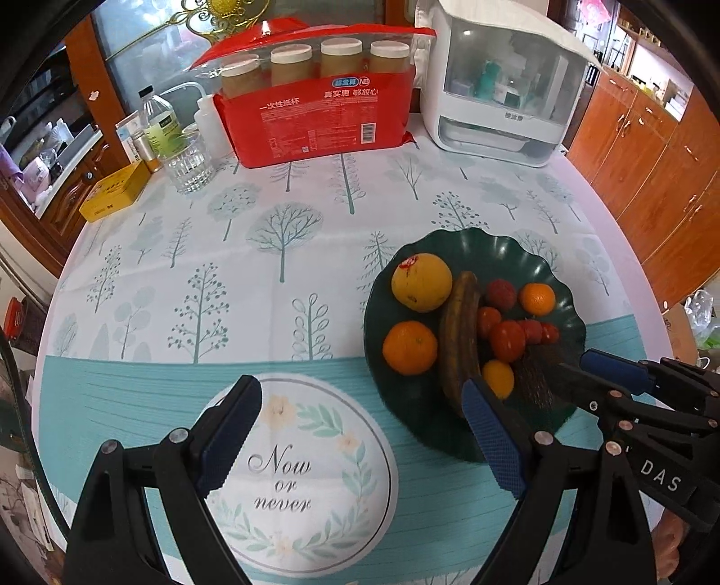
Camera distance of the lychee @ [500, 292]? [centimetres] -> 24.6 cm
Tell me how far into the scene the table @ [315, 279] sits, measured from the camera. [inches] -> 11.5 in
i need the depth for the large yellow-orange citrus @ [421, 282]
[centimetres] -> 23.1 cm
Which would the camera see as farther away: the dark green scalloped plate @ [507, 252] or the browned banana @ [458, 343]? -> the dark green scalloped plate
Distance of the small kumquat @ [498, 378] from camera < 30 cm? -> yes
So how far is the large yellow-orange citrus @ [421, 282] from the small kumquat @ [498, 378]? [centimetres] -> 10.6 cm
